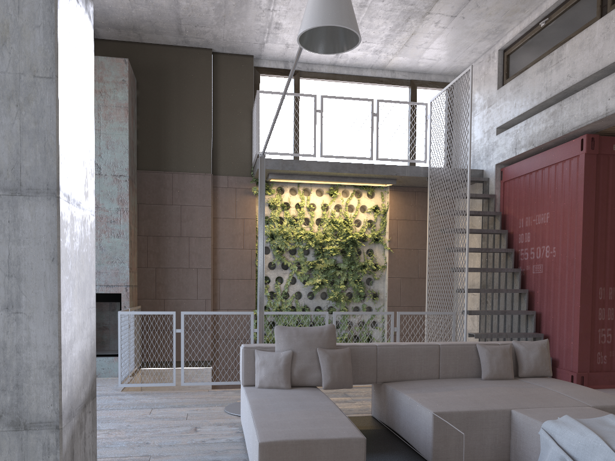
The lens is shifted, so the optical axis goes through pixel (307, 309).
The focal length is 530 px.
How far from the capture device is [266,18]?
7.45 m

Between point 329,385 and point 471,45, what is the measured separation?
6.51m

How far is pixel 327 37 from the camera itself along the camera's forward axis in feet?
11.8

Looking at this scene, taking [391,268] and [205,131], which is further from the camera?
[391,268]

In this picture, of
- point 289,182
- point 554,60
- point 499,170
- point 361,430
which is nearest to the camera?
point 361,430

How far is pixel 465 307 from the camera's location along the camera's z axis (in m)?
7.00

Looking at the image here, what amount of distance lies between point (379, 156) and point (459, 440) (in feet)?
21.4

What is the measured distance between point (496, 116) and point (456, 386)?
534 cm

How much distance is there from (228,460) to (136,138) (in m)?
6.08

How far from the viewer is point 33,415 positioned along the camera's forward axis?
165 cm

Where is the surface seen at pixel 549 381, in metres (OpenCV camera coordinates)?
(2.21, 0.65, 4.80)

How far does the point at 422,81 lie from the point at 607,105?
4098mm

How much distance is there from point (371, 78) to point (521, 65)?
255 cm

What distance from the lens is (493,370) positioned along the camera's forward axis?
194 inches

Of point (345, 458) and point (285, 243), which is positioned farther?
point (285, 243)

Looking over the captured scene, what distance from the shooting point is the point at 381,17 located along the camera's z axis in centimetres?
739

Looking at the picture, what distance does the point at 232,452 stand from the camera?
4.21 meters

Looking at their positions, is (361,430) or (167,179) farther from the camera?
(167,179)

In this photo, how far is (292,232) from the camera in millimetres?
8993

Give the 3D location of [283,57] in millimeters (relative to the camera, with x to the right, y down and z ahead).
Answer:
(-394, -4181, 8738)

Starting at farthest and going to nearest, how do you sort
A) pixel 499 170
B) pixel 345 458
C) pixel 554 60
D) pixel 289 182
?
pixel 289 182
pixel 499 170
pixel 554 60
pixel 345 458

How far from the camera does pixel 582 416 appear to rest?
3633 mm

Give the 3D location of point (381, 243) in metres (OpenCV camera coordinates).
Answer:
(1.31, -1.17, 9.28)
